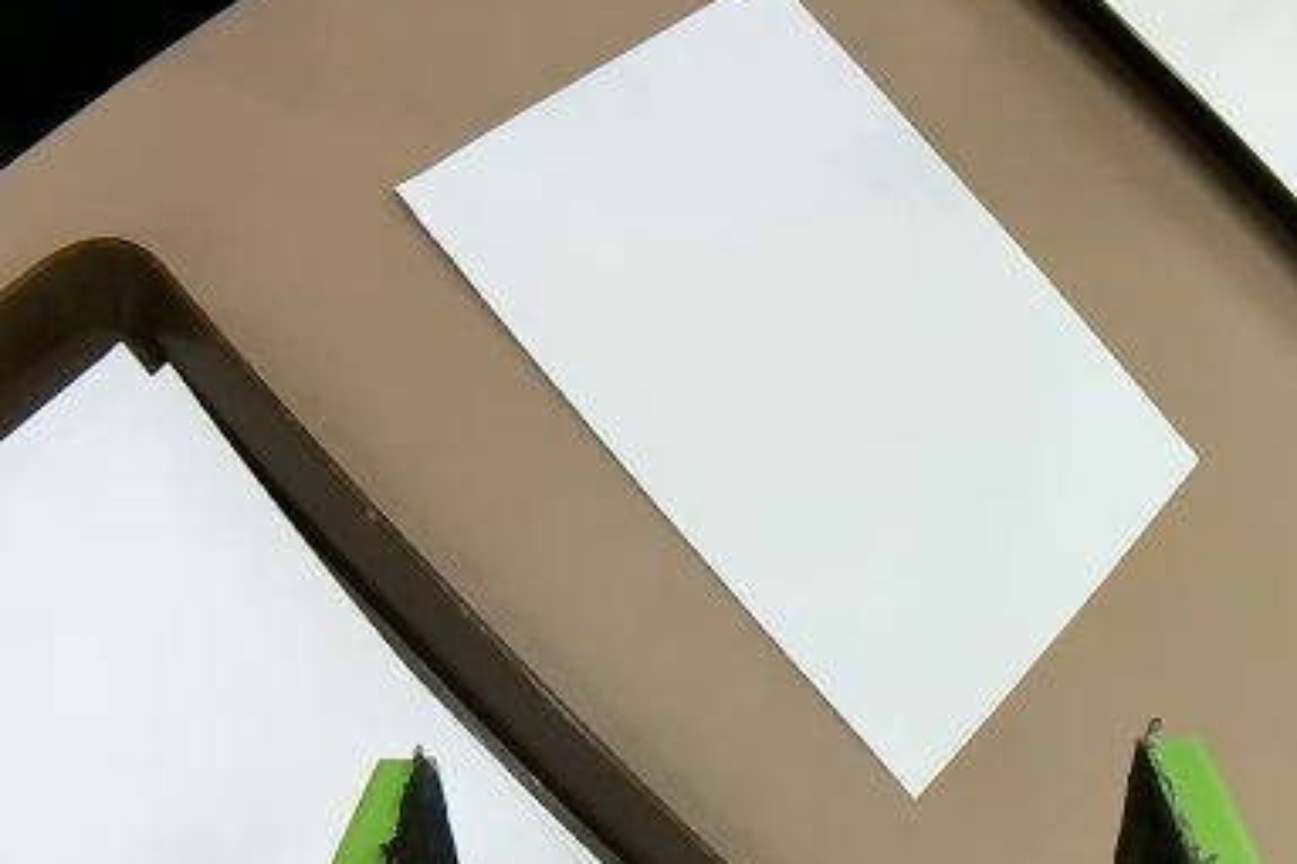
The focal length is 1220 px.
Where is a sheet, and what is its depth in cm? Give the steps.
Pixel: (726, 245)
Endpoints: (579, 81), (1058, 629)
Span in pixels = sqrt((1058 - 579)**2 + (629 - 81)**2) = 728 px
Real span ~ 29.4 cm
Depth = focal length * real span / span in pixels = 1220 * 29.4 / 728 = 49.3 cm
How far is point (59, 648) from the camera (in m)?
0.339
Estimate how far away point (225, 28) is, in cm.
43.5
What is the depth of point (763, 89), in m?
0.514
